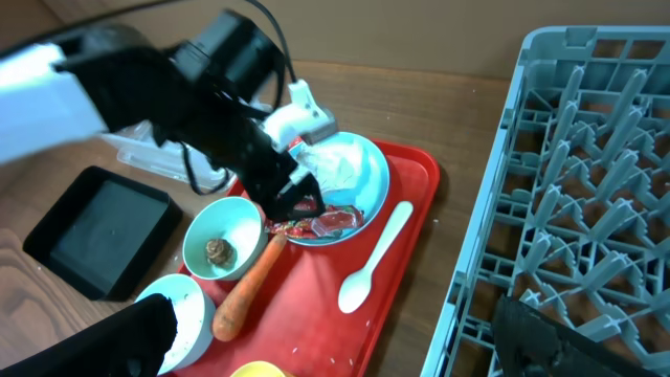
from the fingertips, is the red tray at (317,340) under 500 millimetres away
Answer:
Yes.
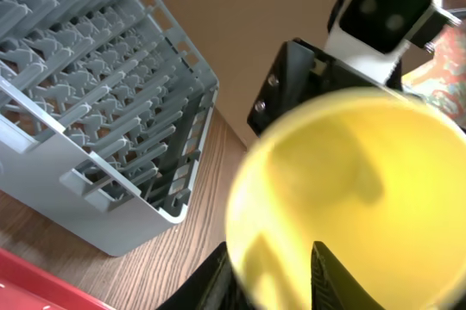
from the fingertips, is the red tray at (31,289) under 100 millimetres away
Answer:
No.
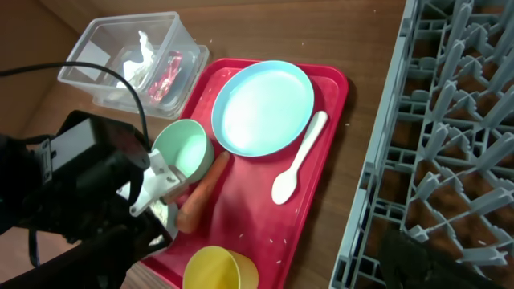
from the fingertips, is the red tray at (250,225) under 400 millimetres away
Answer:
Yes.
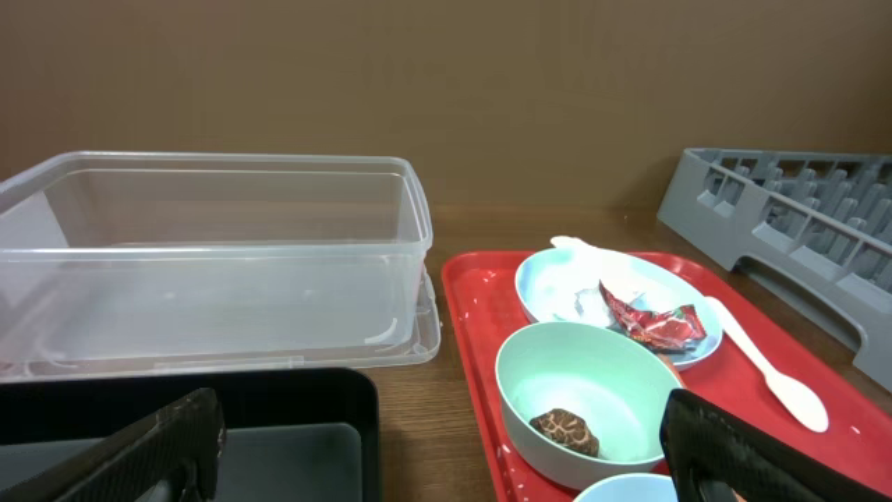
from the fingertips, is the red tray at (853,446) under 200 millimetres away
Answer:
No.
